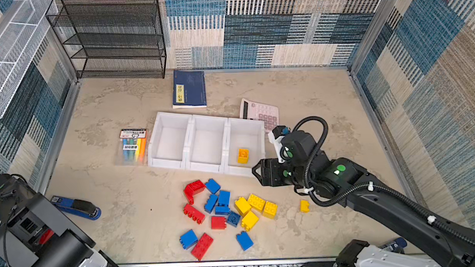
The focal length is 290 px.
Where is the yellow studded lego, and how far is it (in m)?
(255, 201), 0.864 m
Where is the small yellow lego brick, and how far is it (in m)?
(305, 205), 0.864 m
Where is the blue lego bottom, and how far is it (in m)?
(245, 241), 0.805 m
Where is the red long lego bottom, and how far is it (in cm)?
(199, 251), 78.4 cm
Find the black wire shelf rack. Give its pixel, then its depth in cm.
(105, 34), 111.3 cm
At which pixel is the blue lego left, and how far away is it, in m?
(188, 239), 0.797 m
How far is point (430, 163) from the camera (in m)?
0.860
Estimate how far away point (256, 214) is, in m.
0.846
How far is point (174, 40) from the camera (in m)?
1.154
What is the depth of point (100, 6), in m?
1.026
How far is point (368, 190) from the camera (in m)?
0.520
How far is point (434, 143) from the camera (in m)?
0.844
